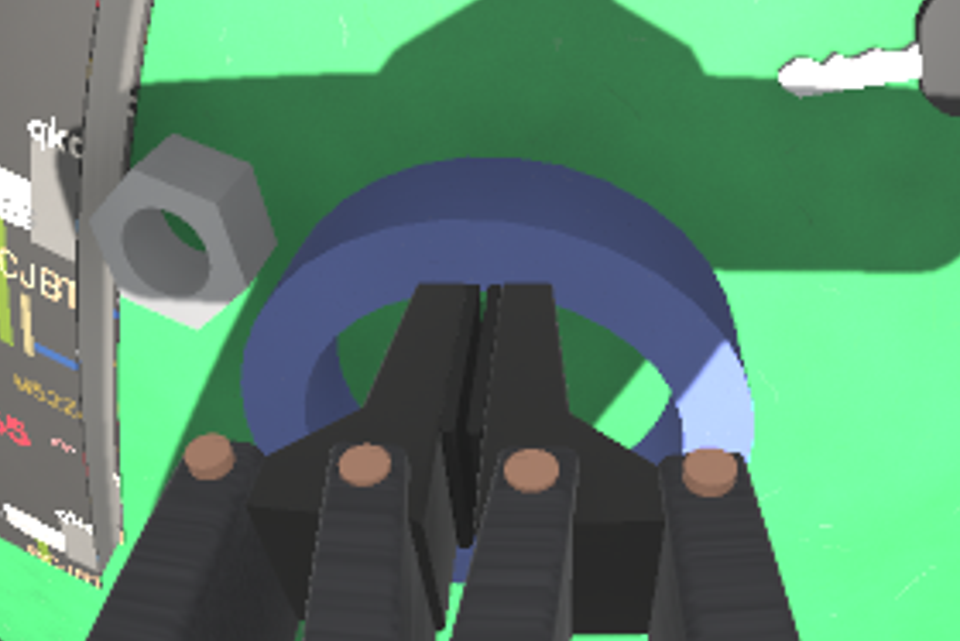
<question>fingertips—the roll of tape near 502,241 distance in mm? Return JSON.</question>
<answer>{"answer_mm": 27}</answer>
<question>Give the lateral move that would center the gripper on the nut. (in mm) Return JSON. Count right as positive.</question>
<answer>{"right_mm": -76}</answer>
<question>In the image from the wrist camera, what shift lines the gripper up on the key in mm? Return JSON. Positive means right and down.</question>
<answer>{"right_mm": 78, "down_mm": -29}</answer>
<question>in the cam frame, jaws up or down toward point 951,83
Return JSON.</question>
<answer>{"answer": "up"}</answer>
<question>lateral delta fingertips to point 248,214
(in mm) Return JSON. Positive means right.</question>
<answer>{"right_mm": -52}</answer>
